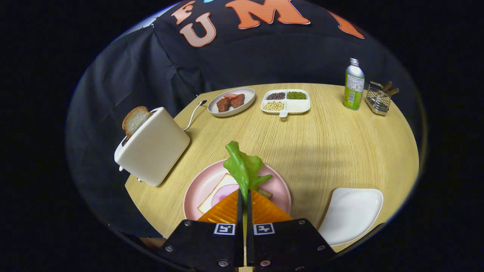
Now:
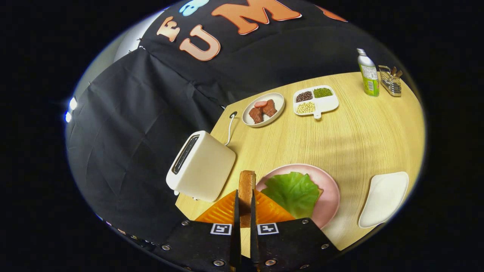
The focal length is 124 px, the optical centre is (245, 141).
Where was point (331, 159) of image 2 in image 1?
[287, 160]
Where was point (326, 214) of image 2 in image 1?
hidden
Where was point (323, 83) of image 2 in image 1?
[301, 88]
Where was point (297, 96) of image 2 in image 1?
[269, 95]
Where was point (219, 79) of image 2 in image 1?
[202, 66]
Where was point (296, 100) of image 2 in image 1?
[267, 98]
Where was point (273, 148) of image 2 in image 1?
[228, 140]
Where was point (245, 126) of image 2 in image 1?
[209, 114]
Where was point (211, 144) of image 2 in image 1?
[167, 123]
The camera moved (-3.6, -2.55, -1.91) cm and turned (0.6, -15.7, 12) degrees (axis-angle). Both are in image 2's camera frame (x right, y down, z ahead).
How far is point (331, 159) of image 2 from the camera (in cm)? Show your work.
In image 1: (287, 160)
Lens distortion: too large to triangulate
Estimated depth ~ 22.9 cm
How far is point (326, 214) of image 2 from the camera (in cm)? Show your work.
In image 1: hidden, so can't triangulate
Estimated depth ~ 14.9 cm
